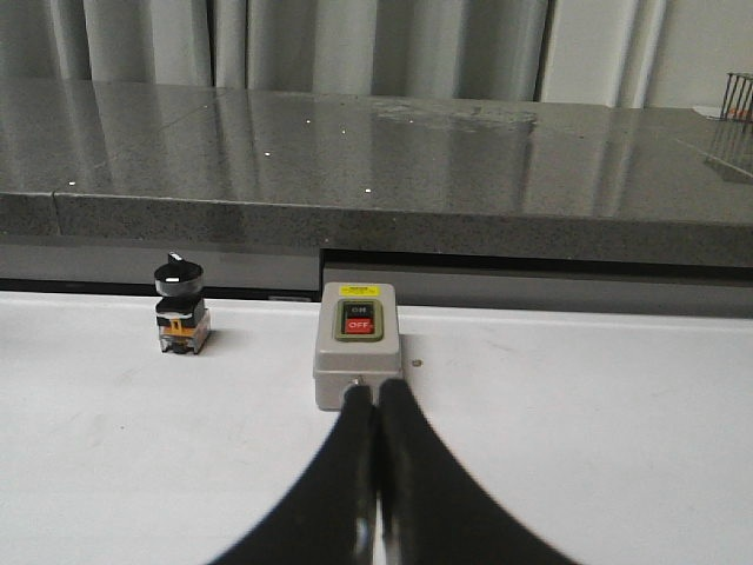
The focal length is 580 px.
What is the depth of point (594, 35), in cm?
103.2
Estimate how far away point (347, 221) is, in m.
0.499
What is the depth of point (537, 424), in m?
0.396
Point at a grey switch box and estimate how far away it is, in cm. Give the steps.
Location: (359, 336)
Edge pixels: (315, 346), (399, 346)
Span in the image = 399 − 315 = 84 px
Actual span ≈ 5.6 cm
Depth = focal length × actual span / span in the image = 580 × 5.6 / 84 = 38.7 cm
